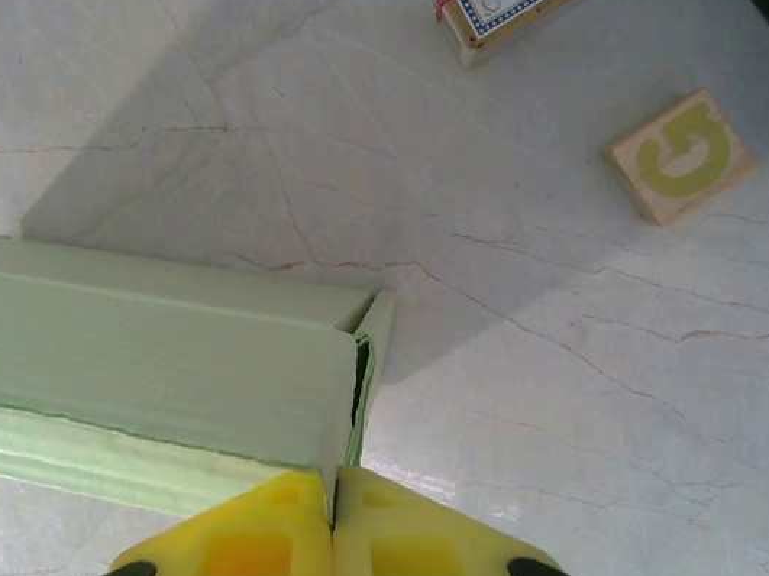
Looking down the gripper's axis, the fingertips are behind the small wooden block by 10 cm.
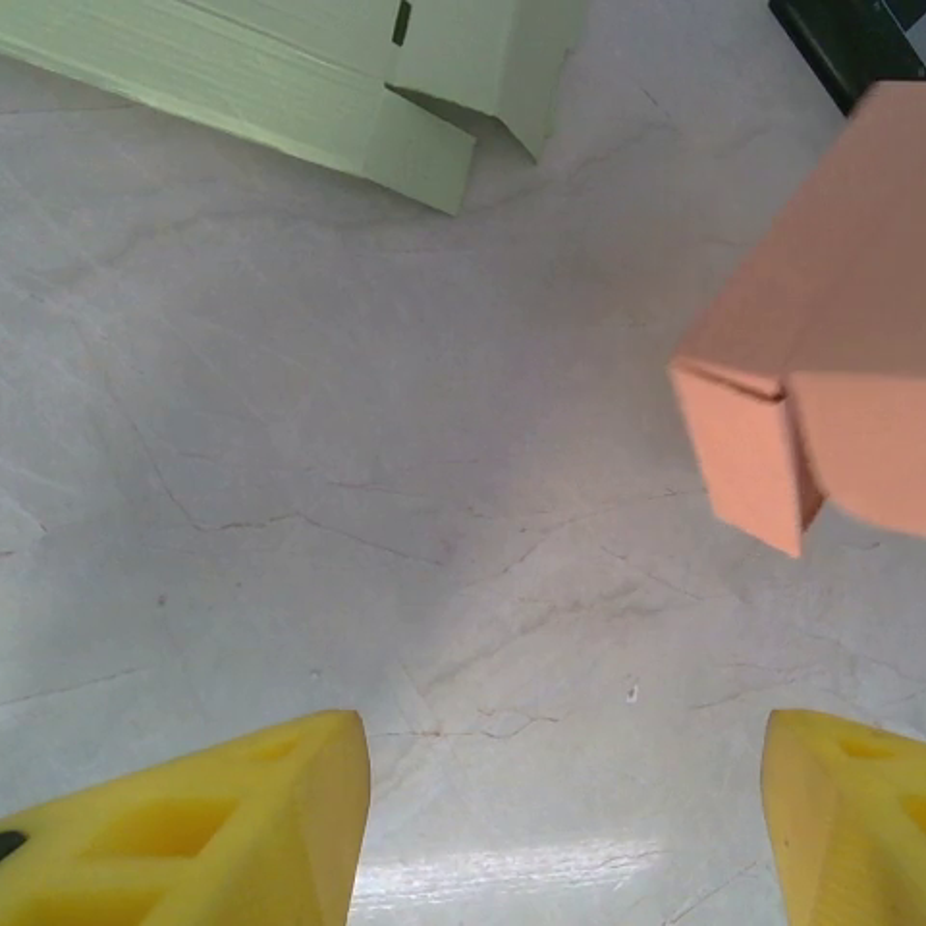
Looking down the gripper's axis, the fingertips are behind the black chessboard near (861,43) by 37 cm.
